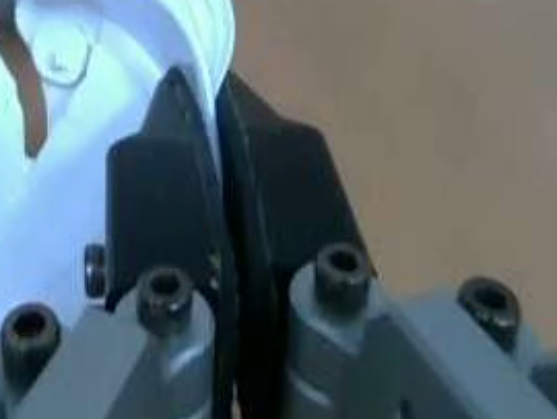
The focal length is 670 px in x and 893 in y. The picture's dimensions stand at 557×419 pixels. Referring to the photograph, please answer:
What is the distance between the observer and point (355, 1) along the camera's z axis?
26.5cm

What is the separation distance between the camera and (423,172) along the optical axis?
244 millimetres

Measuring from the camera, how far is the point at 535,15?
0.899 feet

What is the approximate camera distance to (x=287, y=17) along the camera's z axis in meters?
0.26

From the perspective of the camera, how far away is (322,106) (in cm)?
24.7

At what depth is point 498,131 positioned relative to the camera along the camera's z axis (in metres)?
0.25

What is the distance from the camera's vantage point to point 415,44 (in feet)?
0.86

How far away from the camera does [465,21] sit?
26.9 cm

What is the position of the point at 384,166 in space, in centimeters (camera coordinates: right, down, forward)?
(3.5, -1.2, 24.3)

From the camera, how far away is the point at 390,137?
24.7cm
